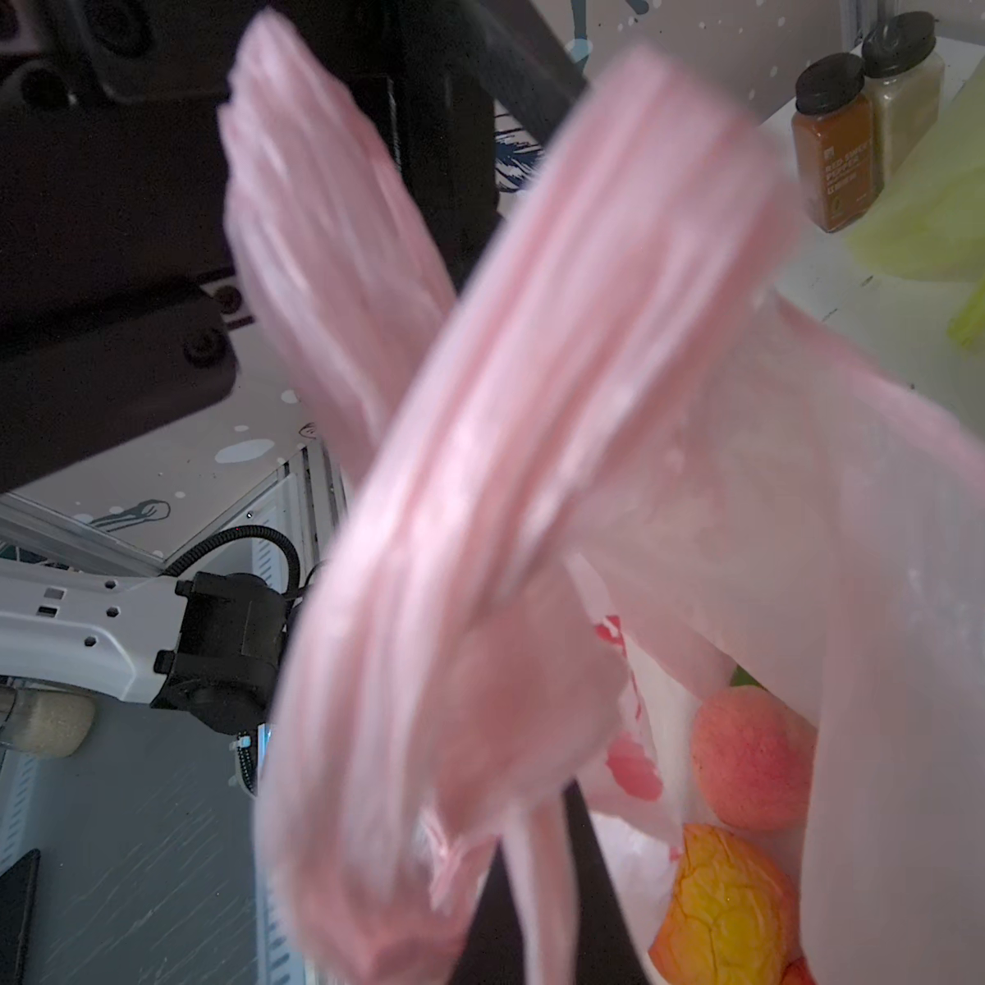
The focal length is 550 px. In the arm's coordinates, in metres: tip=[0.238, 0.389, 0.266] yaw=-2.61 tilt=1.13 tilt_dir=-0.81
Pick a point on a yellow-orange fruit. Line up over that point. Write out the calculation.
Yellow-orange fruit: pixel (727, 935)
Where the gripper would land: (732, 863)
Error right in the image ≈ -0.005 m
Error up in the image ≈ -0.023 m
Image right, in the arm's axes = (cos(yaw), sin(yaw)) = (cos(-2.61), sin(-2.61)) = (-0.862, -0.507)
Image up, in the arm's axes = (-sin(yaw), cos(yaw)) = (0.507, -0.862)
Move = error right × image right + error up × image up = -0.005 × (-0.862, -0.507) + (-0.023) × (0.507, -0.862) = (-0.007, 0.022) m
New position = tip + move = (0.238, 0.389) + (-0.007, 0.022) = (0.231, 0.411) m
Length of the move = √((-0.007)² + 0.022²) = 0.023 m
Lined up before the move (within 0.02 m)? 0.023 ≥ 0.02, so no
